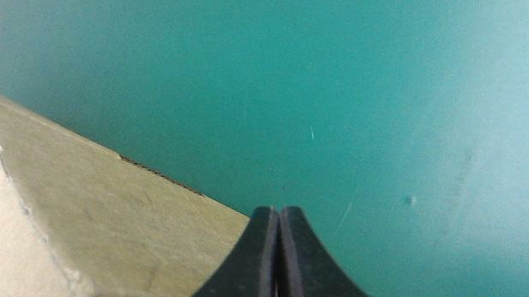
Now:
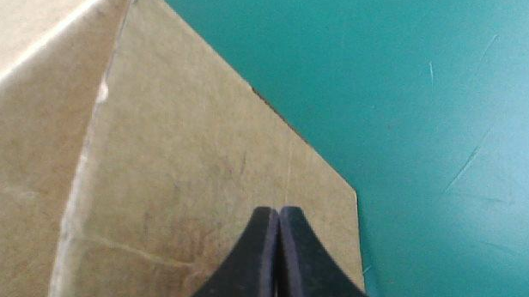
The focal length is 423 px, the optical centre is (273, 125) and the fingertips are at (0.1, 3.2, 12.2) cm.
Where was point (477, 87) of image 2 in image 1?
[350, 150]
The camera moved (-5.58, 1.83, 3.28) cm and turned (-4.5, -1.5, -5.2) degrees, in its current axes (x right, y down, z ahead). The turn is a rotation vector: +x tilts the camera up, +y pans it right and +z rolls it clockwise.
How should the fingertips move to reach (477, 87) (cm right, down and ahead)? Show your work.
In image 1: (350, 150)
Lens distortion: small
With the camera's turn undone = (350, 150) rotated by (4.5, 1.5, 5.2) degrees = (360, 124)
Shift in x = 360 − 477 = -117 px
Pixels from centre = 360 − 273 = 87 px
Depth = (focal length × move right − pixels from centre × move ahead) / shift = (423 × (-5.58) − 87 × 3.28) / (-117) = (-2360.34 − 285.36) / (-117) = -2645.7 / (-117) = 22.6 cm
Right of the camera = (x − centre x) × depth / focal length = (477 − 273) × 22.6 / 423 = 10.9 cm
Down from the camera = (y − centre y) × depth / focal length = (87 − 125) × 22.6 / 423 = -2.0 cm
From the fingertips = (right, down, depth) − fingertips = (10.9, -2.0, 22.6) − (0.1, 3.2, 12.2) = (10.8, -5.2, 10.4) cm
If I closed now, would that point be between the fingertips? no
